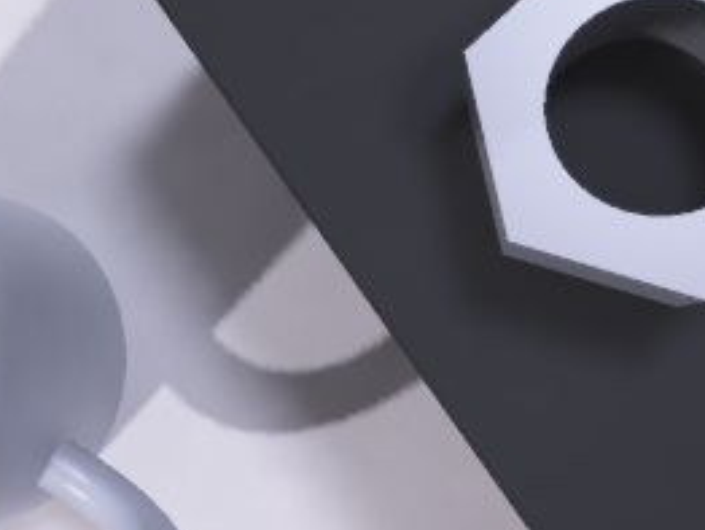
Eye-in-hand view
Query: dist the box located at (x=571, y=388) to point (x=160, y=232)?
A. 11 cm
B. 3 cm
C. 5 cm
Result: A
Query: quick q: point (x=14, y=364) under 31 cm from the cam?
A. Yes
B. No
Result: A
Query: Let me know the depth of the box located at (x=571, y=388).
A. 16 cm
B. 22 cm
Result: A
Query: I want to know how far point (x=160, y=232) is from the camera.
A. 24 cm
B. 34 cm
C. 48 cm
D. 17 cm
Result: A
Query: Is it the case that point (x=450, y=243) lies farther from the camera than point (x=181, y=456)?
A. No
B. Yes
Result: A
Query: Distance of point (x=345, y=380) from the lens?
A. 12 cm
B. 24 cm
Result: B
